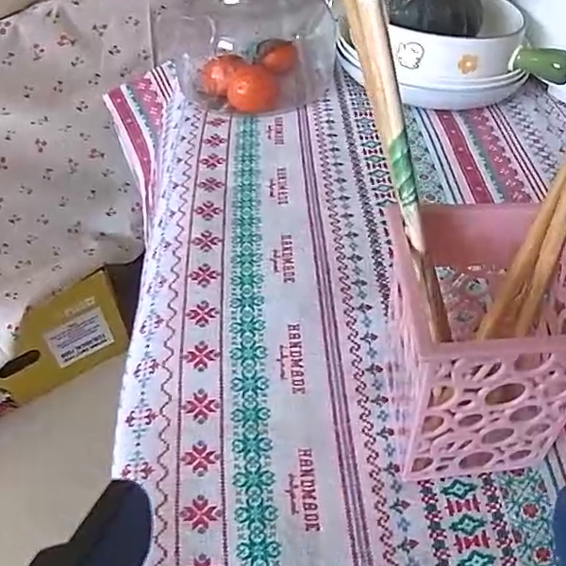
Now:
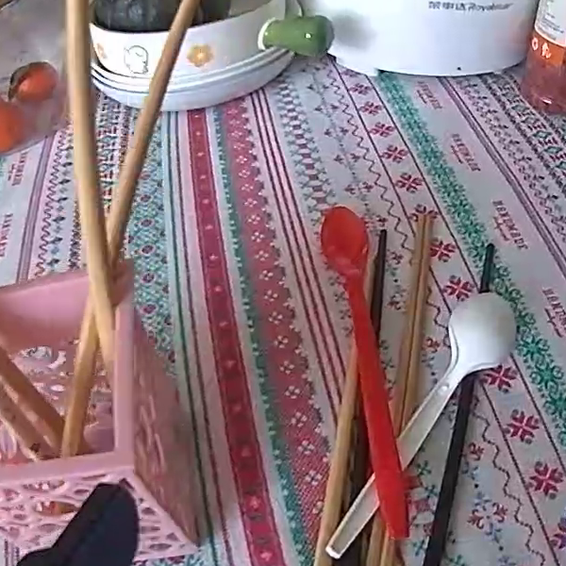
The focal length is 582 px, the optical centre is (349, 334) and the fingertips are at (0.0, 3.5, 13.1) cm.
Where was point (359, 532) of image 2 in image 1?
out of view
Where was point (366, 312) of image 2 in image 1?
out of view
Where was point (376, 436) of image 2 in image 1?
out of view
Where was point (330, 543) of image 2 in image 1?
out of view
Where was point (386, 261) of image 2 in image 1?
out of view
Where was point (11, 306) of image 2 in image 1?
[456, 219]
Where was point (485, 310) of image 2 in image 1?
out of view
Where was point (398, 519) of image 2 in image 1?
out of view
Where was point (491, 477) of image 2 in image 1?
out of view
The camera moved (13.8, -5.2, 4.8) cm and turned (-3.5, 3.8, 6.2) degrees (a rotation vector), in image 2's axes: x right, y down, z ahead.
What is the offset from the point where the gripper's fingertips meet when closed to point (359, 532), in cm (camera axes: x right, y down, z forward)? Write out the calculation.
Same point in image 1: out of view, so can't triangulate
Depth ≈ 22.4 cm
Right of the camera ≈ 0.4 cm
Down from the camera ≈ 7.9 cm
Offset = (right, down, depth) - fingertips = (0.4, 7.9, 22.4) - (0.0, 3.5, 13.1) = (0.4, 4.4, 9.3) cm
Between the fingers? no
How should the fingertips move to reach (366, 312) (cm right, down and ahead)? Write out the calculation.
Same point in image 1: out of view, so can't triangulate
Depth ≈ 27.5 cm
Right of the camera = (x - centre x) × depth / focal length = (366 - 349) × 27.5 / 582 = 0.8 cm
Down from the camera = (y - centre y) × depth / focal length = (312 - 334) × 27.5 / 582 = -1.0 cm
Offset = (right, down, depth) - fingertips = (0.8, -1.0, 27.5) - (0.0, 3.5, 13.1) = (0.8, -4.5, 14.4) cm
Between the fingers? no
